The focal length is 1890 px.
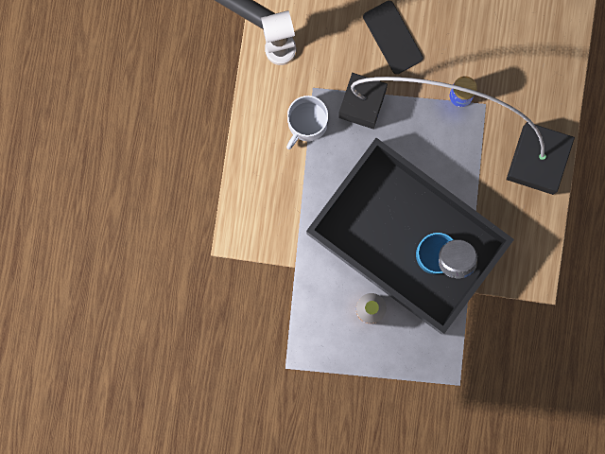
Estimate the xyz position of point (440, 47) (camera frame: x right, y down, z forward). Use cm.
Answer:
(31.5, -41.0, 432.0)

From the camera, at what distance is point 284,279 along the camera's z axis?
5059 mm

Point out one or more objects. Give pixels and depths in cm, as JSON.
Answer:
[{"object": "phone", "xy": [392, 37], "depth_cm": 431.5}]

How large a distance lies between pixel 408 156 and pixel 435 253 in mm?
228

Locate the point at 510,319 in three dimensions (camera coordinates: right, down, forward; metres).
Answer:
(0.557, 0.246, 5.043)

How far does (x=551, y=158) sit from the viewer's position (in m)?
4.206

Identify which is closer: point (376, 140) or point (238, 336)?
point (376, 140)

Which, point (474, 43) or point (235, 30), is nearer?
point (474, 43)

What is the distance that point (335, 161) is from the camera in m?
4.305

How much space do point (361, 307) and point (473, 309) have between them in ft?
3.160

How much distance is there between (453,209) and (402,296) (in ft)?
0.860

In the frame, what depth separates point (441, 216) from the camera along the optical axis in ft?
14.077

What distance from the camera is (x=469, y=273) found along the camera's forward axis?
4156mm

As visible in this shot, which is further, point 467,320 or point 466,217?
point 467,320

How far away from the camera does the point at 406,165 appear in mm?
4182

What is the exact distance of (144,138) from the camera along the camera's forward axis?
5.089m

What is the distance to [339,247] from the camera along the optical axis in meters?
4.290

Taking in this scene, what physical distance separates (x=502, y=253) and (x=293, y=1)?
2.482 feet
